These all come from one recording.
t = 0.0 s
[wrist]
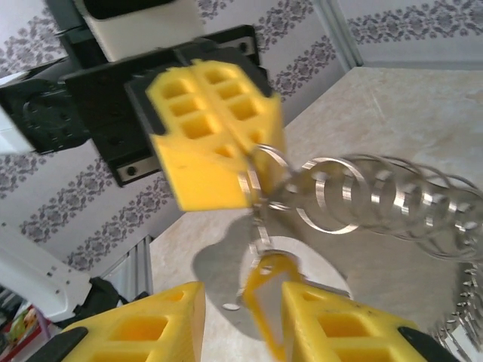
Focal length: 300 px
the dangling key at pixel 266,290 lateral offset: 0.3 in right
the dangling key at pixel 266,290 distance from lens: 3.9 in
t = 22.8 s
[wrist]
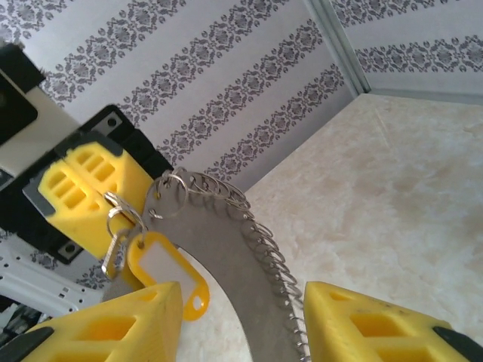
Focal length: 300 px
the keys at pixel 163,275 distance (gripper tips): 2.2 in
